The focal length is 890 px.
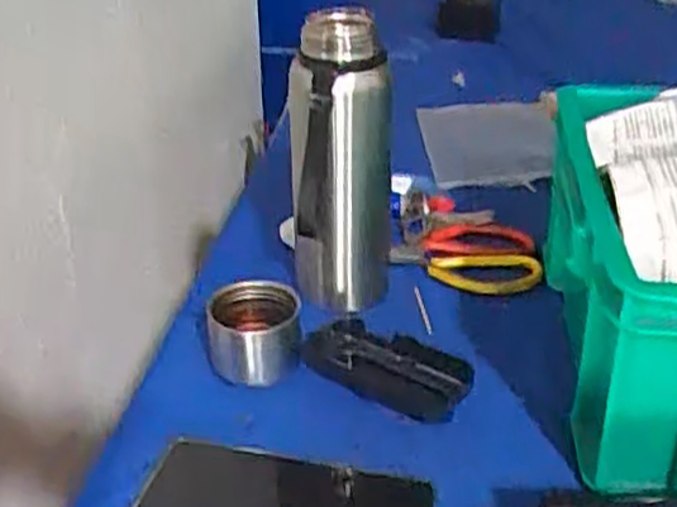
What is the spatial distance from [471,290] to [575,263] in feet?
0.544

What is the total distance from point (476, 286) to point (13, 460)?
53.8 centimetres

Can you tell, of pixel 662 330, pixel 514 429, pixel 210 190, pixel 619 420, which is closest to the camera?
pixel 662 330

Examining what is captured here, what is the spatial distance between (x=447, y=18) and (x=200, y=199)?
1.674 ft

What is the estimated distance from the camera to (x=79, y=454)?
1.139 metres

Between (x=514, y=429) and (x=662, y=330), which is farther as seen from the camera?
(x=514, y=429)

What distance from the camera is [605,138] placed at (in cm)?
65.3

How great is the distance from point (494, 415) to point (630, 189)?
0.536ft

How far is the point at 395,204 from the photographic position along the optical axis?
0.807m

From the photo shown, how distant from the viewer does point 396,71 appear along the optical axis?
1140mm

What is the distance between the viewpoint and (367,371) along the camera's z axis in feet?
1.985

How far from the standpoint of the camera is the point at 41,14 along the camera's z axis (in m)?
0.949

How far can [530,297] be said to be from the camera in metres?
0.721

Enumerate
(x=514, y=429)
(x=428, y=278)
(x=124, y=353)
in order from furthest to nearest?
(x=124, y=353) > (x=428, y=278) > (x=514, y=429)

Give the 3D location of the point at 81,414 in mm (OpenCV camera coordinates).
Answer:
(-322, 202, 1110)

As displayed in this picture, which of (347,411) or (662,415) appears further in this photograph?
(347,411)

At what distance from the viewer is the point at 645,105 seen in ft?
2.124

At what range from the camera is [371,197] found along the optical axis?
1.279 m

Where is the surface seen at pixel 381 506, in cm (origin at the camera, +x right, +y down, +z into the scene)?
(3.5, 20.4, 72.2)

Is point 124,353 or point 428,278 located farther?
point 124,353

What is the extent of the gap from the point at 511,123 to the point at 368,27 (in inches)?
16.21

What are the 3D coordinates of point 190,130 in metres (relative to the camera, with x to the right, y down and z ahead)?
(-0.195, -0.162, 1.165)

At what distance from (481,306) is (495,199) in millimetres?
167
